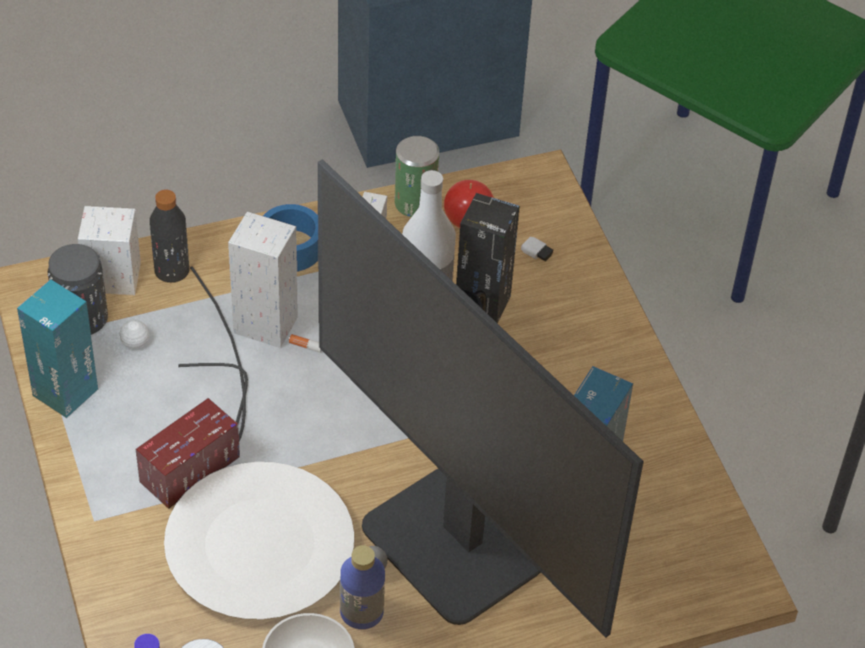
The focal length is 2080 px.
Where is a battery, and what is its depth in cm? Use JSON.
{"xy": [304, 342], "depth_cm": 305.9}
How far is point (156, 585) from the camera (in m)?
2.794
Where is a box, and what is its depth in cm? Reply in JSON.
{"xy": [263, 279], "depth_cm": 296.1}
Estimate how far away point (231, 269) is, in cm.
297.2
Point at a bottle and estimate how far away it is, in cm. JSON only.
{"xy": [169, 239], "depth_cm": 306.8}
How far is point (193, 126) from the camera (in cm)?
446.6
